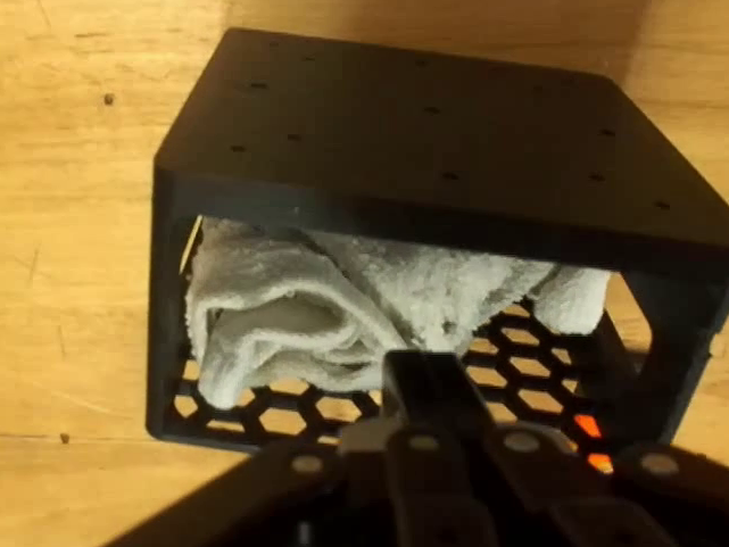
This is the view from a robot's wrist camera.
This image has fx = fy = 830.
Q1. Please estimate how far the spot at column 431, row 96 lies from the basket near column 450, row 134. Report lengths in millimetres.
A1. 32 millimetres.

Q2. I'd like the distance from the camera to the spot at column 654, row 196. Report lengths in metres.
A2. 0.209 metres.

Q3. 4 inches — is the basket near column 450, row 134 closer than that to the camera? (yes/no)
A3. No.

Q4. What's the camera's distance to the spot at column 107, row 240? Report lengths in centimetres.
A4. 33.6 centimetres.

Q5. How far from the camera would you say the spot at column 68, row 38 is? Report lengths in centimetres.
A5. 29.7 centimetres.

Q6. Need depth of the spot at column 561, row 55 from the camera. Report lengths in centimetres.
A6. 30.5 centimetres.

